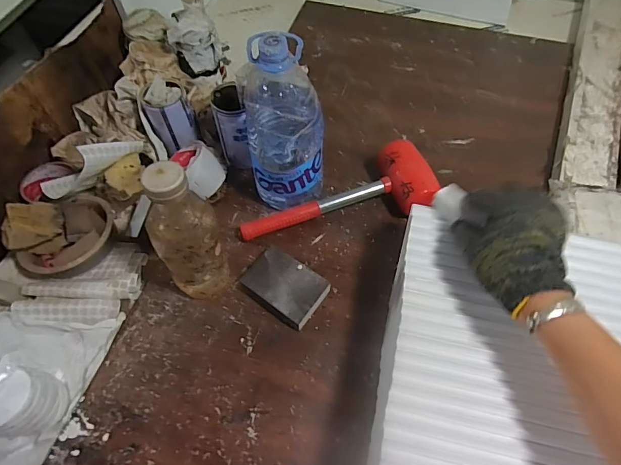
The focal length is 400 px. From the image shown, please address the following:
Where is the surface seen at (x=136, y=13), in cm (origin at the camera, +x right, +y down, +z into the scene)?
(-30.9, -39.0, 71.6)

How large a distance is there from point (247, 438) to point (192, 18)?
1.969ft

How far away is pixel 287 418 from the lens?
1.529 ft

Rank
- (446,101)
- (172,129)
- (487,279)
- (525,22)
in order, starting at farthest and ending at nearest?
1. (525,22)
2. (446,101)
3. (172,129)
4. (487,279)

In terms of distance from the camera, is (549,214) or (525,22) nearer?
(549,214)

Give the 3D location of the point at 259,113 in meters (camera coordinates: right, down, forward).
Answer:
(-0.062, -0.143, 0.482)

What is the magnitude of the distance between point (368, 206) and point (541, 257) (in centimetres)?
29.9

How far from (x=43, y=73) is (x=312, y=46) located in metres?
0.491

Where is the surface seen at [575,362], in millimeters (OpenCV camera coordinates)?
(204, 100, 303)

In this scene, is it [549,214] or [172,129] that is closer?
[549,214]

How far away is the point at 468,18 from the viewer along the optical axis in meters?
0.907

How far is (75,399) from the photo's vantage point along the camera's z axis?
0.487 meters

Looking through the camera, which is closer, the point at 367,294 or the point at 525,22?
the point at 367,294

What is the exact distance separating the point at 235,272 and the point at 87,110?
40.2cm

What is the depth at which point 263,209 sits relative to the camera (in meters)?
0.624

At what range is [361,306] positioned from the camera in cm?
53.2

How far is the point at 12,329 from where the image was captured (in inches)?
21.24

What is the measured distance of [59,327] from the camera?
537mm

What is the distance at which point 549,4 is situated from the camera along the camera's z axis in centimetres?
93.0

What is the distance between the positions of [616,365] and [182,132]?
0.619m

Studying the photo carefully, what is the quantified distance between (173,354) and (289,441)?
0.178m

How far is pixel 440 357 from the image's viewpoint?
15.08 inches

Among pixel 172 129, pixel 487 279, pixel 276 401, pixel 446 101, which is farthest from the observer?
pixel 446 101
